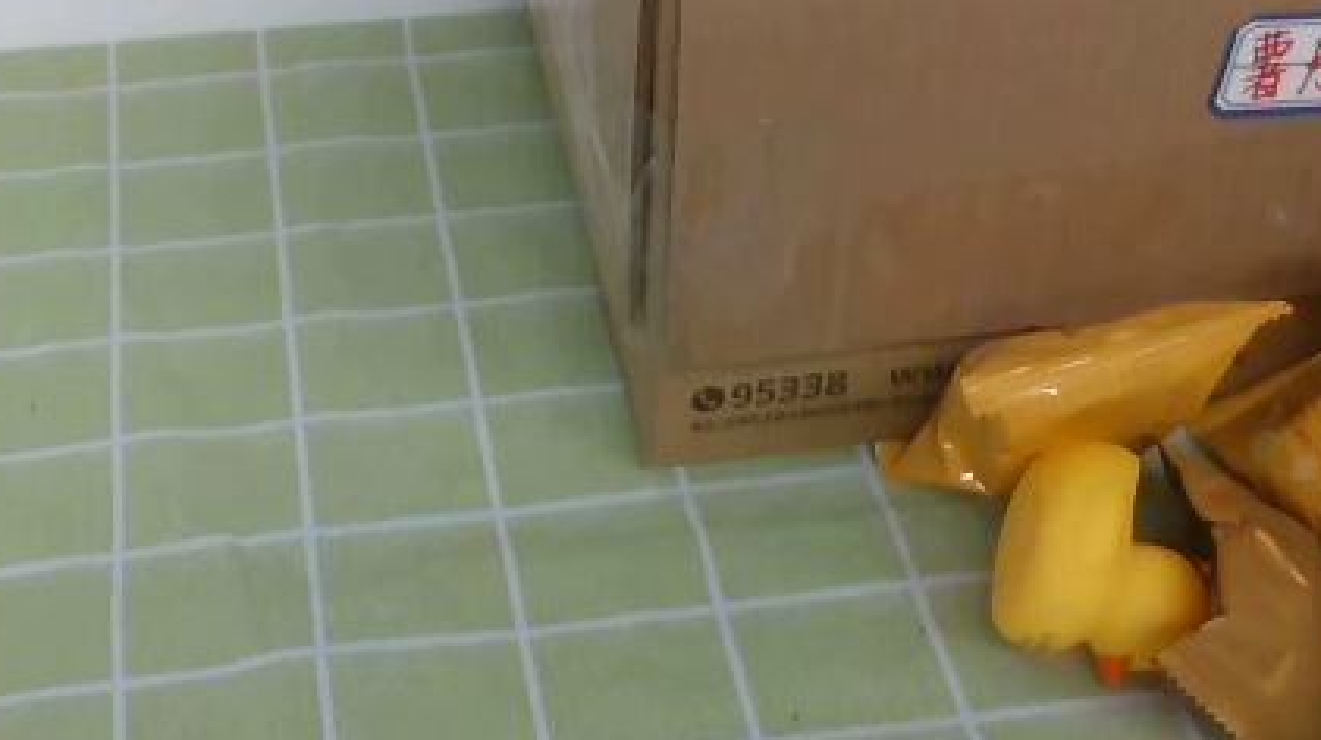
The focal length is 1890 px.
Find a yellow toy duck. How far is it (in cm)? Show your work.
Position in the image: (1077, 578)
Edges: (1026, 469), (1137, 669)
Apparent span = sqrt((1137 - 1026)**2 + (669 - 469)**2) = 229 px
Physical span ~ 5.2 cm
Depth = focal length * physical span / apparent span = 1890 * 5.2 / 229 = 42.9 cm
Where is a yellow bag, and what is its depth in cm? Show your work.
Position in the image: (1131, 380)
Edges: (879, 460), (1256, 331)
Apparent span = sqrt((1256 - 879)**2 + (460 - 331)**2) = 398 px
Physical span ~ 9.8 cm
Depth = focal length * physical span / apparent span = 1890 * 9.8 / 398 = 46.5 cm
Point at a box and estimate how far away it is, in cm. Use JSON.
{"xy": [867, 155], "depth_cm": 41.7}
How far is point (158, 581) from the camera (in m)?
0.470
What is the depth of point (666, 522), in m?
0.482
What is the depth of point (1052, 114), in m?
0.416
